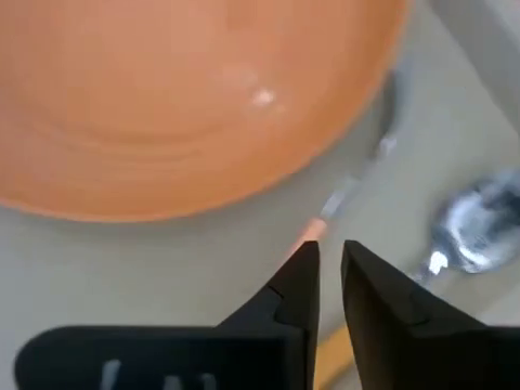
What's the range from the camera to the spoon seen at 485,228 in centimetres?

About 17.9 centimetres.

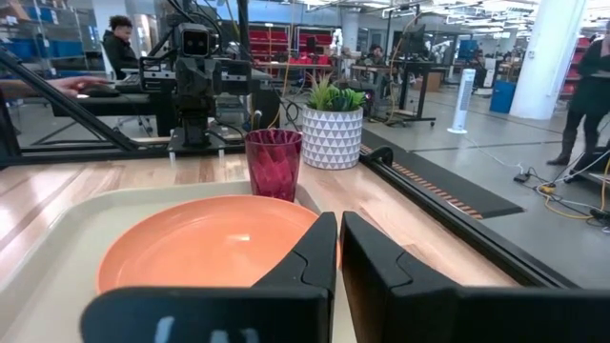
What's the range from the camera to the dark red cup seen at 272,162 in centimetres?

About 44.1 centimetres.

